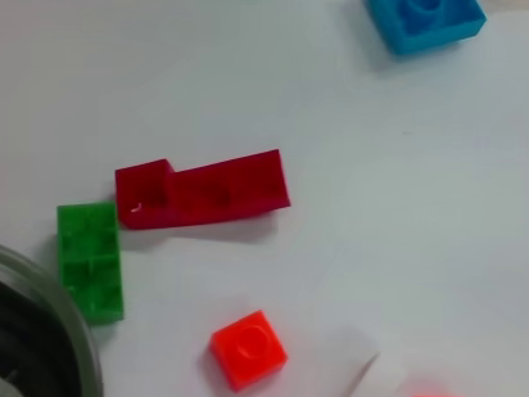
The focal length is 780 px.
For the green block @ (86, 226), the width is 16 millimetres.
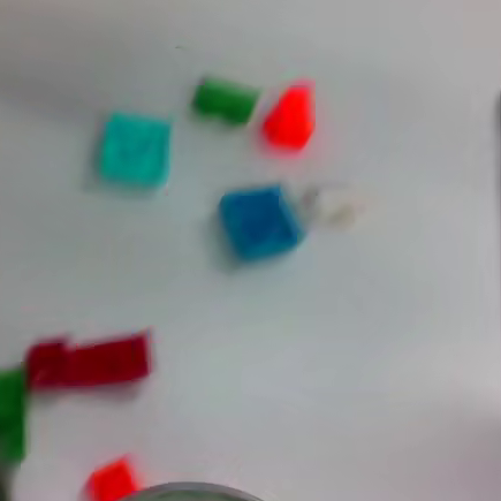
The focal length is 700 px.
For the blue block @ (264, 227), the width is 34 millimetres.
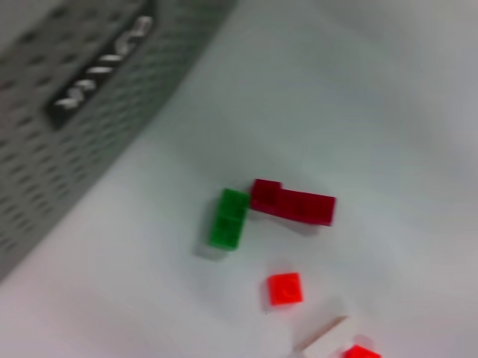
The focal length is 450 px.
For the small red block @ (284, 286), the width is 17 millimetres.
